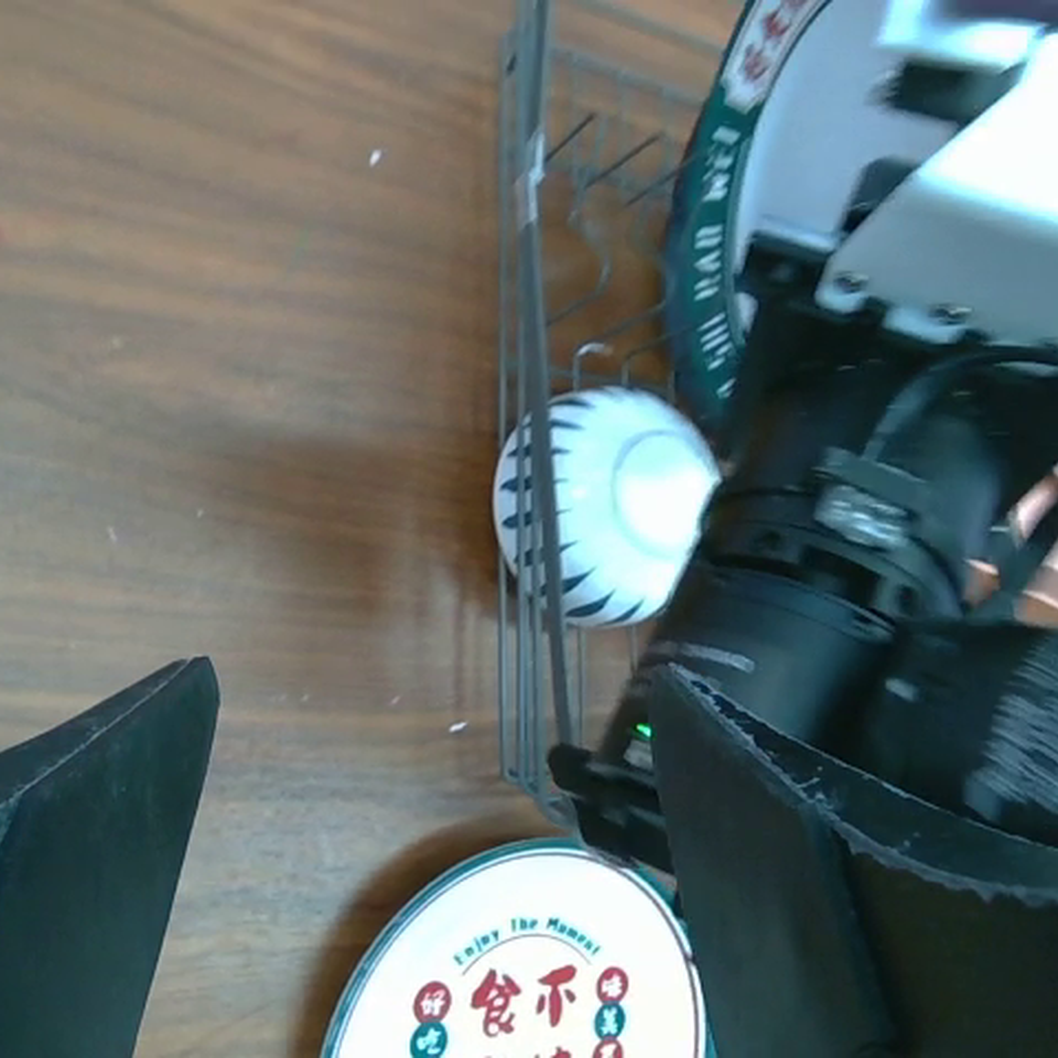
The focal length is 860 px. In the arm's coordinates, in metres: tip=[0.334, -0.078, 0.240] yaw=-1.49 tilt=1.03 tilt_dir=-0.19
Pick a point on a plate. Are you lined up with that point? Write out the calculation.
Plate: at (543, 948)
Spot straight below the gripper: (222, 659)
Error right in the picture ≈ 0.151 m
Error up in the picture ≈ -0.135 m
Picture right, in the arm's axes = (cos(yaw), sin(yaw)) = (cos(-1.49), sin(-1.49)) = (0.081, -0.997)
Picture up, in the arm's axes = (-sin(yaw), cos(yaw)) = (0.997, 0.081)
Move = error right · picture right + error up · picture up = 0.151 · (0.081, -0.997) + (-0.135) · (0.997, 0.081) = (-0.122, -0.161) m
Goal = tip + move = (0.334, -0.078) + (-0.122, -0.161) = (0.212, -0.239) m
Distance to move = √((-0.122)² + (-0.161)²) = 0.202 m
Lined up (within 0.02 m)? 0.202 ≥ 0.02, so no
